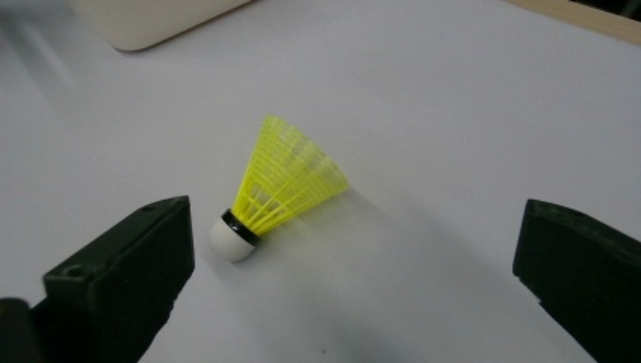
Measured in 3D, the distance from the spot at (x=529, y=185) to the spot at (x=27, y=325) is 24 centimetres.
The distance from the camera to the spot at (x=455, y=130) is 24 centimetres.
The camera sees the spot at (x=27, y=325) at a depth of 5 centimetres.
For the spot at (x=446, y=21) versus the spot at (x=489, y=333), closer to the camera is the spot at (x=489, y=333).
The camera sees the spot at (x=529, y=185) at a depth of 21 centimetres.
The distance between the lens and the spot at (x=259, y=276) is 19 centimetres.
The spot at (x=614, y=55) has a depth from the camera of 29 centimetres.
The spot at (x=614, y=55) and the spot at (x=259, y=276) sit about 35 centimetres from each other.
